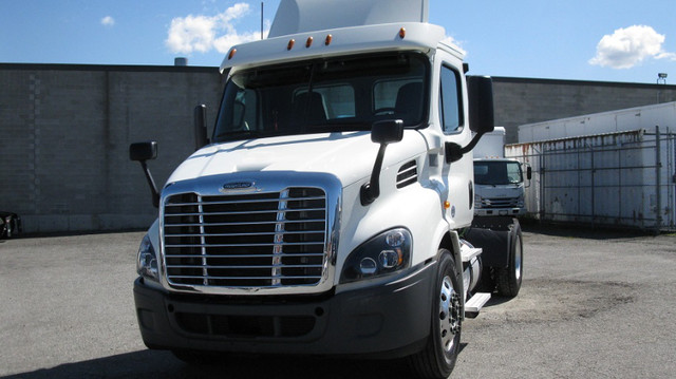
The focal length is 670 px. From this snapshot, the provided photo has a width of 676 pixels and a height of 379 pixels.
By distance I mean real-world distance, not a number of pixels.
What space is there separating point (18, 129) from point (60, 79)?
244 cm

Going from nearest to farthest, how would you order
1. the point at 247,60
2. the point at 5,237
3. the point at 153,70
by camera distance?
the point at 247,60
the point at 5,237
the point at 153,70

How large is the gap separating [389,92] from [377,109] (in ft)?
0.61

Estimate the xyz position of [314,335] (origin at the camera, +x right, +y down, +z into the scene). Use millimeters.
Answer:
(-153, 941, 4336)

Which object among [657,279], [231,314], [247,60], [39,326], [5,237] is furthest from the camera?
[5,237]

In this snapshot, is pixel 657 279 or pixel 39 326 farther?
pixel 657 279

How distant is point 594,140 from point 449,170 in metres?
18.3

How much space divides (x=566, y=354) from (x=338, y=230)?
2880 millimetres

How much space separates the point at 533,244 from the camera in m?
17.6

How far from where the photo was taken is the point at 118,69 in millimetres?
26094

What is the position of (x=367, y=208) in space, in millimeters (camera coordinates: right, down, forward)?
(201, 132, 4648)

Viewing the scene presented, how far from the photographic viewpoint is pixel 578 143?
23250mm

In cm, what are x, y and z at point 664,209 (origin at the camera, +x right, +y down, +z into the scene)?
(972, 60, 1998)

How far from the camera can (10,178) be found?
2514cm

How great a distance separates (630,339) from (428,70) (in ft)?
10.9

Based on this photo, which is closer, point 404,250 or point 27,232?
point 404,250

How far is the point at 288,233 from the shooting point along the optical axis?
4.44 meters

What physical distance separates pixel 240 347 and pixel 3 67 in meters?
24.8

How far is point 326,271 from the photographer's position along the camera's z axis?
4.34 meters

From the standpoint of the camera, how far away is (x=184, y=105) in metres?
26.6

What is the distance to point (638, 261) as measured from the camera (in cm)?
1322

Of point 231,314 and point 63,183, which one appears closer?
point 231,314

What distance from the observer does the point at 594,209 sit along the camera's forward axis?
22500 mm
